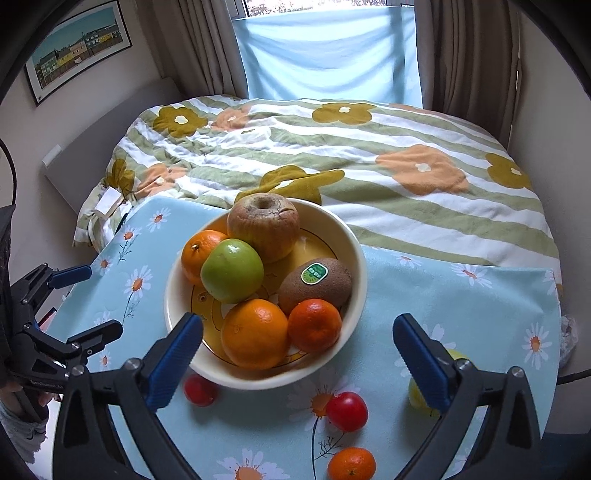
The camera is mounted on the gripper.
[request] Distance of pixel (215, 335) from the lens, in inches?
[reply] The camera is 8.0 inches from pixel (215, 335).
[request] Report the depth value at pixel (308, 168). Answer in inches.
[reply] The depth is 25.7 inches.
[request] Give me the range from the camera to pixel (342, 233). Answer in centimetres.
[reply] 21.6 centimetres or so.
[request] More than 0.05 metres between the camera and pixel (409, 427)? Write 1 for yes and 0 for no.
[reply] 1
